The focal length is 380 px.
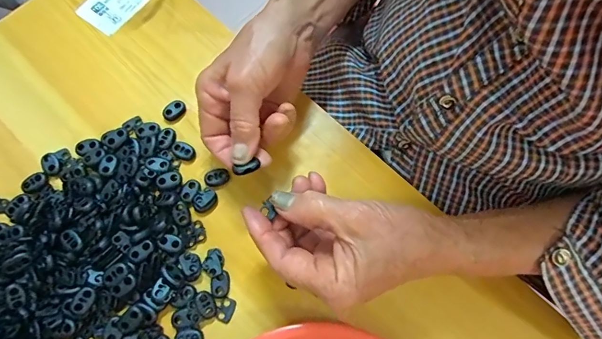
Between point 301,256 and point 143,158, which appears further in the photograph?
point 143,158

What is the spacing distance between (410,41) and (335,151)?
0.367 feet

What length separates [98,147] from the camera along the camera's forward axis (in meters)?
0.333

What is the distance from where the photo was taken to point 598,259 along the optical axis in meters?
0.257

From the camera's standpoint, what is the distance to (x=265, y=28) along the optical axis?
0.920ft

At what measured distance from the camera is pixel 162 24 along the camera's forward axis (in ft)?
1.360

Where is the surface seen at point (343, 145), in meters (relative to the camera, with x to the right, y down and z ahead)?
(0.040, -0.022, 0.353)

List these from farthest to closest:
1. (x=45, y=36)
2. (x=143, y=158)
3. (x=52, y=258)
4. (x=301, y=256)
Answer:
(x=45, y=36) → (x=143, y=158) → (x=52, y=258) → (x=301, y=256)

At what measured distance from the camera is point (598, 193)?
0.285 meters

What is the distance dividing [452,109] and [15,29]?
0.430 metres

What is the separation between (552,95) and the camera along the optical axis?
0.241 meters

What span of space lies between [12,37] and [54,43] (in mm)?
41

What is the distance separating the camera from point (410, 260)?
9.17 inches

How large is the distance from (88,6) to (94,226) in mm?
231

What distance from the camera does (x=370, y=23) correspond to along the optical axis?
0.376 m

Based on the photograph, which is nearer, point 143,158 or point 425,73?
point 425,73

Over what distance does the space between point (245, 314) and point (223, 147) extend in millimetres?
134

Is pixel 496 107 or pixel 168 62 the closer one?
pixel 496 107

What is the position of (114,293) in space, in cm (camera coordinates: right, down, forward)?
(-14.4, 9.6, 29.1)

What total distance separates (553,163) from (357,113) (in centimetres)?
17.0

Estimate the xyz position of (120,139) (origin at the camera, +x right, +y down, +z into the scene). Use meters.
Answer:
(-0.158, -0.026, 0.331)

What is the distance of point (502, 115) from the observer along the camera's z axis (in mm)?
257

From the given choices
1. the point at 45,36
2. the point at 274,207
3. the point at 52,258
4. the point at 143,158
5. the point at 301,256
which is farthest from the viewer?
the point at 45,36
